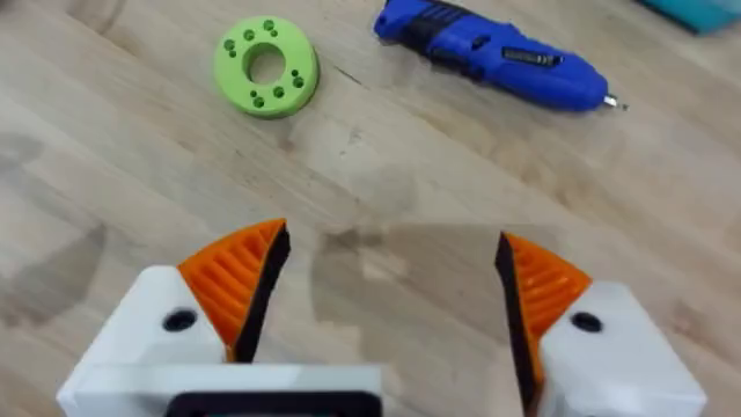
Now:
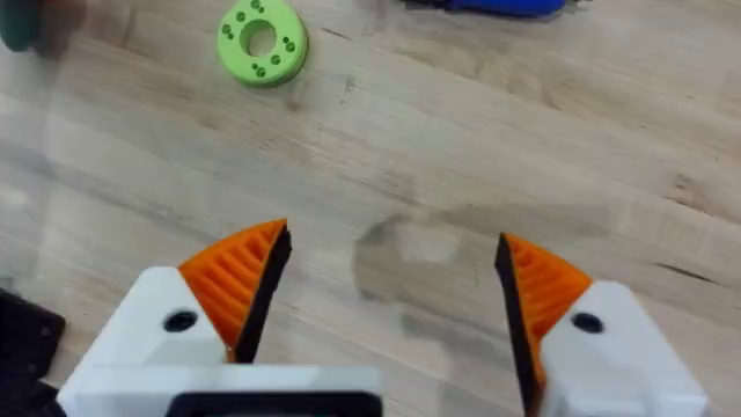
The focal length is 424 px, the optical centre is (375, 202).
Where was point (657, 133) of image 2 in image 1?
[662, 256]
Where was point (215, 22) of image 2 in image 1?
[218, 33]
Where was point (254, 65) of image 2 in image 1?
[252, 92]
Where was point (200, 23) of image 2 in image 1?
[201, 31]
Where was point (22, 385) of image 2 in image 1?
out of view
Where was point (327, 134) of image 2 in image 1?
[319, 185]
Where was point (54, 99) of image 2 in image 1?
[7, 75]
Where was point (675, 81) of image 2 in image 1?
[688, 206]
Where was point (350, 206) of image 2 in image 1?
[329, 270]
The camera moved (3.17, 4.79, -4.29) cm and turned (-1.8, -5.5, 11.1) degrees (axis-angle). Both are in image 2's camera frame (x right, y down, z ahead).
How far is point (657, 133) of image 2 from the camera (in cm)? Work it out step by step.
Same point in image 1: (662, 256)
Lens distortion: small
Without the rotation = (662, 256) rotated by (1.8, 5.5, -11.1) degrees = (729, 182)
Disparity in x = 729 - 657 = 72 px
Pixels from centre = 729 - 375 = 354 px
Depth = (focal length * move right - pixels from centre * move ahead) / disparity = (424 * 3.17 - 354 * (-4.29)) / 72 = (1344.08 - (-1518.66)) / 72 = 2862.74 / 72 = 39.8 cm
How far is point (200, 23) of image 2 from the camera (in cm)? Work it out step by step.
Same point in image 1: (201, 31)
Lens distortion: small
Without the rotation = (201, 31) rotated by (1.8, 5.5, -11.1) degrees = (215, 54)
Disparity in y = 54 - 23 = 31 px
Pixels from centre = 54 - 202 = -148 px
Depth = (focal length * move down - pixels from centre * move ahead) / disparity = (424 * 4.79 - (-148) * (-4.29)) / 31 = (2030.96 - 634.92) / 31 = 1396.04 / 31 = 45.0 cm
